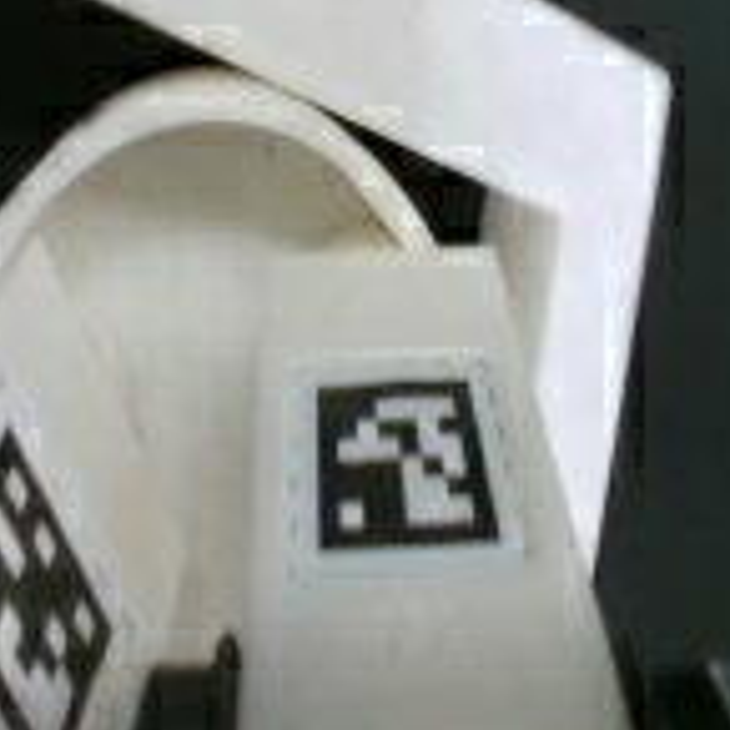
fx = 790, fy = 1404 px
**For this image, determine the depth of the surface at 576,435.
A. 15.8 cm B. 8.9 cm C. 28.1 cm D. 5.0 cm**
A

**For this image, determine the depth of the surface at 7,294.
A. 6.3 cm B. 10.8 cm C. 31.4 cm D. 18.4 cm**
B

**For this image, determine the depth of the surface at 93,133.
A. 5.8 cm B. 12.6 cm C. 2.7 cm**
B

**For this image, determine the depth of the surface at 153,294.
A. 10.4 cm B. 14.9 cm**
B

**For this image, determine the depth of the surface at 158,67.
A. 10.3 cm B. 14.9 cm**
B

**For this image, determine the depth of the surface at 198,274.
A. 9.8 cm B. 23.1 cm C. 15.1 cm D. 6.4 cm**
C

